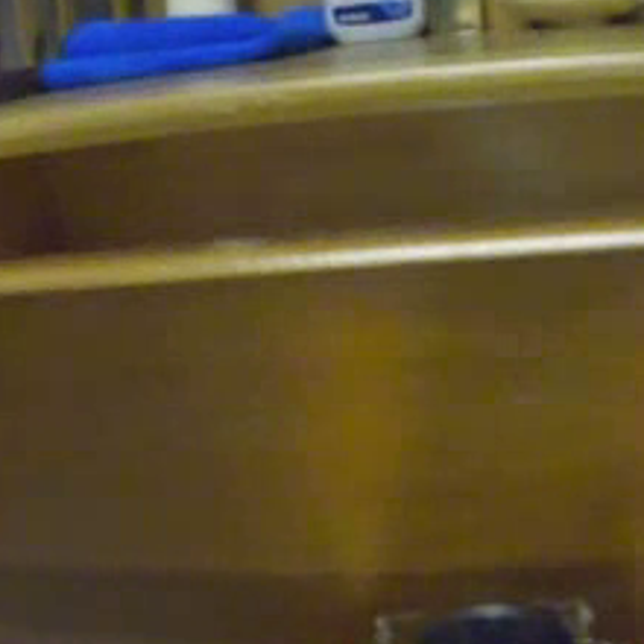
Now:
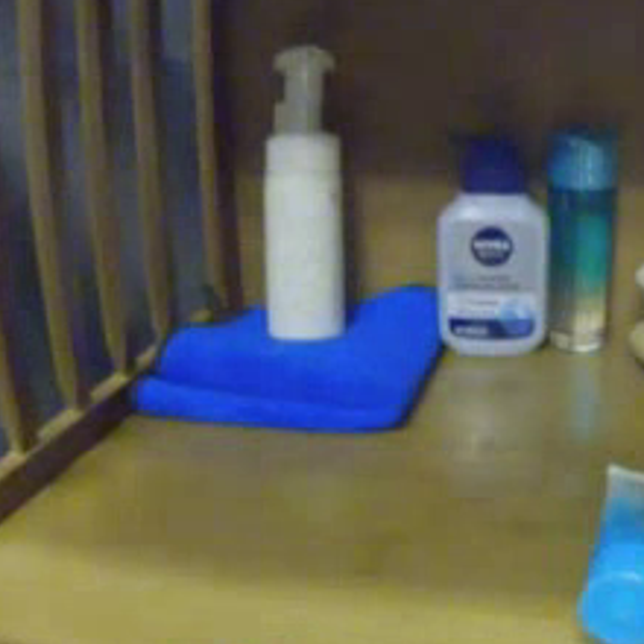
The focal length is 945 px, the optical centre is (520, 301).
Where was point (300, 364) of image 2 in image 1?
[194, 29]
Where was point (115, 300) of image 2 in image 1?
out of view
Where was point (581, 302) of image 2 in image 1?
out of view
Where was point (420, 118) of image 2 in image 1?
out of view
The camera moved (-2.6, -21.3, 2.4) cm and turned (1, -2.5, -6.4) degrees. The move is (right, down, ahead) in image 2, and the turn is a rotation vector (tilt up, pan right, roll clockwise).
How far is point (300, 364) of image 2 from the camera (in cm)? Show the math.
In image 1: (194, 29)
Lens distortion: too large to triangulate
Estimated depth ≈ 45.0 cm
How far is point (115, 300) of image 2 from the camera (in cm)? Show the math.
In image 1: out of view, so can't triangulate
Estimated depth ≈ 43.6 cm
